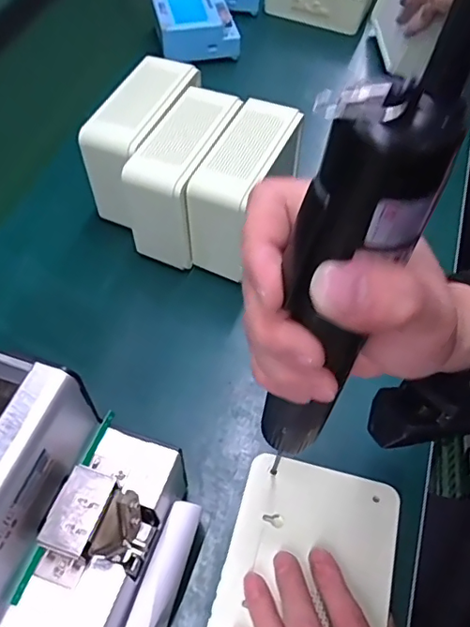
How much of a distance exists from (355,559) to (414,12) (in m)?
0.615

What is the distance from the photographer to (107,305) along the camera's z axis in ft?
1.605

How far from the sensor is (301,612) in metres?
0.279

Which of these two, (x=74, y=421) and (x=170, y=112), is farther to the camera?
(x=170, y=112)

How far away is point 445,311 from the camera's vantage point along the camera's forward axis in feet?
0.605

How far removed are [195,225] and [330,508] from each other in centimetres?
26.3

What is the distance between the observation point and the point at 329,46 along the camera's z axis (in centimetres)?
76.2

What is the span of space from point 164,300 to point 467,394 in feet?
0.953

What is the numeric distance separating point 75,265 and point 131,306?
0.078m

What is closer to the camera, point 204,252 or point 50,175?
point 204,252

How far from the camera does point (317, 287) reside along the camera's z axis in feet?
0.546

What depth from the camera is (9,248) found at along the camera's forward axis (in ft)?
1.801

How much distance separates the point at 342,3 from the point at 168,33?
24.4 cm

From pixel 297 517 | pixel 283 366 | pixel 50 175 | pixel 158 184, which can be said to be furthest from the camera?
pixel 50 175

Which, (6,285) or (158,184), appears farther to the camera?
(6,285)

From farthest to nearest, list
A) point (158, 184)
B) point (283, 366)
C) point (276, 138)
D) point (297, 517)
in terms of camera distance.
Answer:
point (276, 138)
point (158, 184)
point (297, 517)
point (283, 366)

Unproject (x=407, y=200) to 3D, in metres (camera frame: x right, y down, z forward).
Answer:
(0.051, -0.032, 0.157)

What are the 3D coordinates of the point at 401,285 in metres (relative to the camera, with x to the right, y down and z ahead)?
(0.053, -0.008, 0.169)

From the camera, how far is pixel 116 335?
1.535 ft

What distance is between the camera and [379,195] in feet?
0.515

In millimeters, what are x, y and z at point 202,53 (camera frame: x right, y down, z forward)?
(-40, -323, 703)

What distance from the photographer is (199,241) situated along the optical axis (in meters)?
0.487

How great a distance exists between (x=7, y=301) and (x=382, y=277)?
0.404 m
